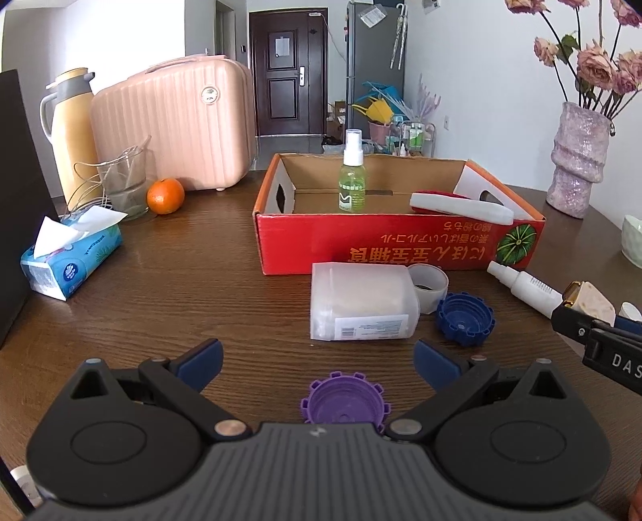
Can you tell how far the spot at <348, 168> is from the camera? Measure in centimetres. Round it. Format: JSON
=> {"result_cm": 33}
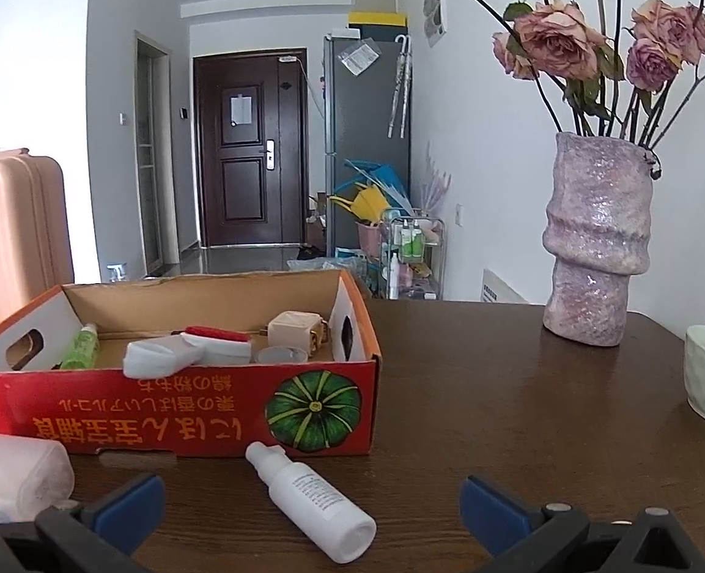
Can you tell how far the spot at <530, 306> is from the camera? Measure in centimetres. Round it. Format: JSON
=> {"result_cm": 62}
